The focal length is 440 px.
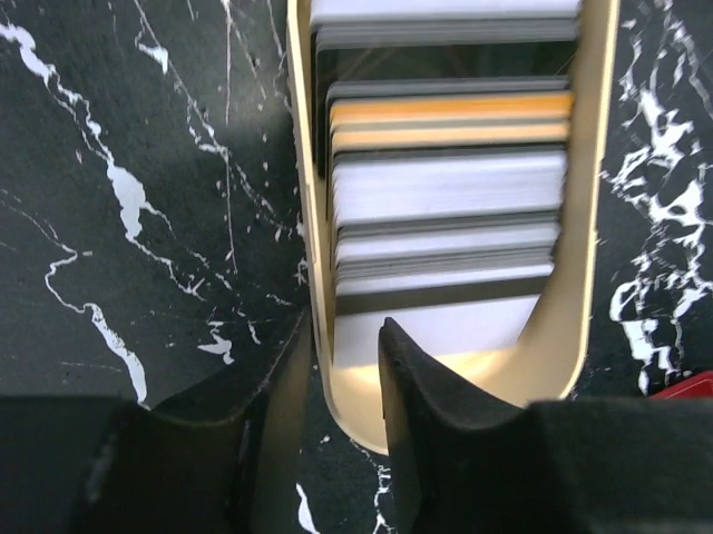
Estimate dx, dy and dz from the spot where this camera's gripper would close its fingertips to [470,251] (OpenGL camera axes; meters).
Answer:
(0.047, 0.026, -0.014)

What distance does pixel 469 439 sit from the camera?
44mm

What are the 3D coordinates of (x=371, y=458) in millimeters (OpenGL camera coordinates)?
(11, -94, -217)

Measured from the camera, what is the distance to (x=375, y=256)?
0.156 meters

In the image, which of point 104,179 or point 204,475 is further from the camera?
point 104,179

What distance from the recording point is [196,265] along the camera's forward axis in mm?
177

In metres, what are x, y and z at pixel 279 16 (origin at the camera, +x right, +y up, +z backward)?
(-0.025, 0.092, -0.157)

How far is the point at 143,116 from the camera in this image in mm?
159

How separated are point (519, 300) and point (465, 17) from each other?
0.106 m

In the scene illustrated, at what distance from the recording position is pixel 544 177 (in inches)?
6.16

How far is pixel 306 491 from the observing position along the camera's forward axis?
0.709 feet

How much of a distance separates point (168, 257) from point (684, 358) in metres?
0.265

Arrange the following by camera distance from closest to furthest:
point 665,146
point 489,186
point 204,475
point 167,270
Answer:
point 204,475
point 489,186
point 167,270
point 665,146

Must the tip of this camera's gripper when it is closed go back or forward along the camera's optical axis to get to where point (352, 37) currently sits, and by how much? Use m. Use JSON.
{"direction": "back", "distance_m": 0.018}

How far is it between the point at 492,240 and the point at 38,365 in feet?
0.620

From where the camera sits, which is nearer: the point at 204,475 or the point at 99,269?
the point at 204,475

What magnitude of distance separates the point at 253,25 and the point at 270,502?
6.05 inches

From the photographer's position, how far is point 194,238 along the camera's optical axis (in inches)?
6.84

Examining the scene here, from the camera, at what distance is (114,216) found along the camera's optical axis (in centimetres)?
16.6

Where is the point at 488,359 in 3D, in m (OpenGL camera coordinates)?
(0.064, -0.041, -0.201)

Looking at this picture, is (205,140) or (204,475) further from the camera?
(205,140)

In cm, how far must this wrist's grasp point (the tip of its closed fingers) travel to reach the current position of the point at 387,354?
4.2

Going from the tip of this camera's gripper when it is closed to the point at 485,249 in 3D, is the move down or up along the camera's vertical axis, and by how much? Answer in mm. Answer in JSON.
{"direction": "up", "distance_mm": 27}

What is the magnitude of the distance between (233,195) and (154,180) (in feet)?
0.097

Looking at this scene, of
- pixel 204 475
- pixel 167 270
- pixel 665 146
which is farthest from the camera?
pixel 665 146

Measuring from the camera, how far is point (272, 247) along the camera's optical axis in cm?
18.0

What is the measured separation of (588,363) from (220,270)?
0.188m
